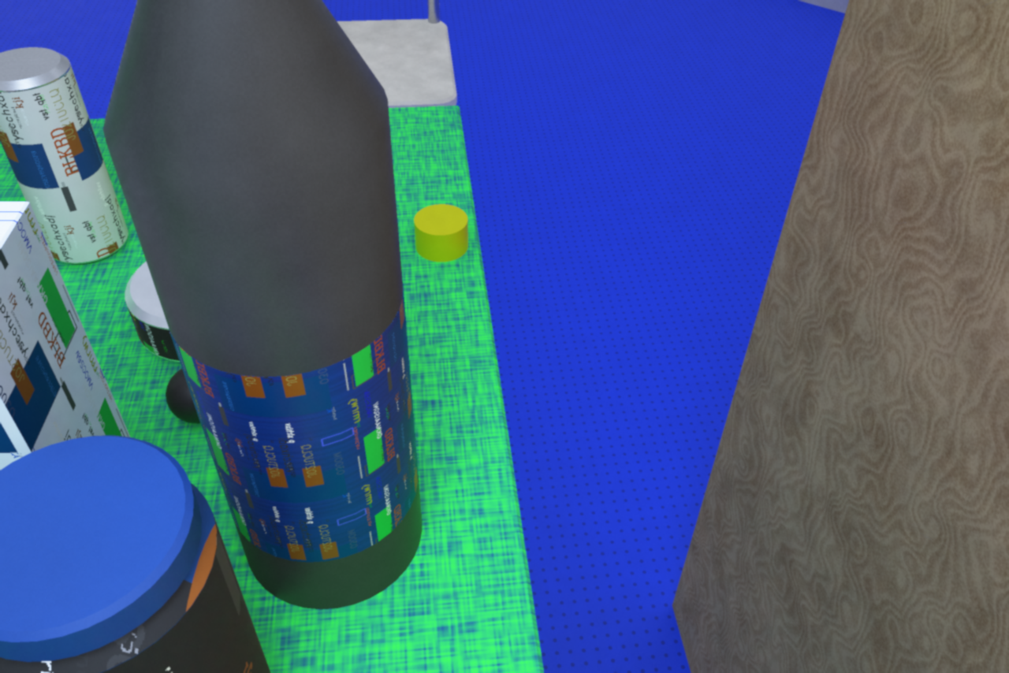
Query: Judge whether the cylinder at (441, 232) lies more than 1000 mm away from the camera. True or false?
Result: false
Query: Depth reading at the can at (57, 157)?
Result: around 526 mm
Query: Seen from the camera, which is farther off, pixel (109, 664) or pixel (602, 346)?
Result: pixel (602, 346)
